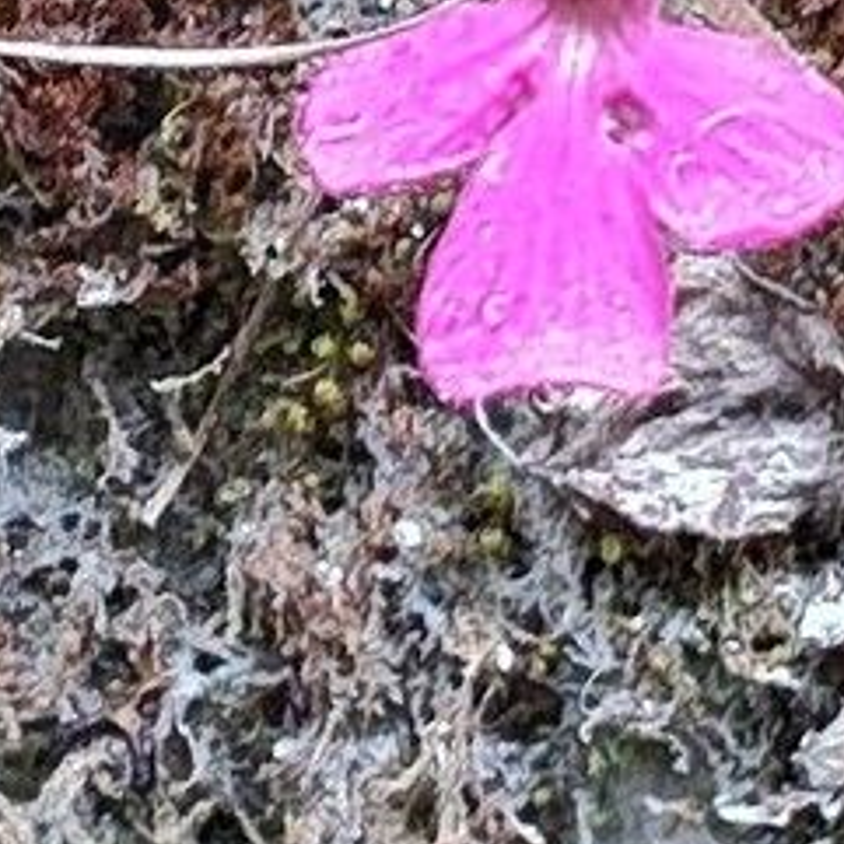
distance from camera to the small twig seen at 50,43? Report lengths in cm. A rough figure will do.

27 centimeters

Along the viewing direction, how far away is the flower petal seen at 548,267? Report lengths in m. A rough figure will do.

0.24 meters

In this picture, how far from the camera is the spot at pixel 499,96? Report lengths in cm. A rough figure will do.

24 centimeters

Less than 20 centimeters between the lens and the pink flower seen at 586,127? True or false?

false

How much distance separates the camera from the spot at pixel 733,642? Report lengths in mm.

261 millimeters

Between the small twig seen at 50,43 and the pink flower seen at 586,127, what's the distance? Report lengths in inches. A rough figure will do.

2 inches

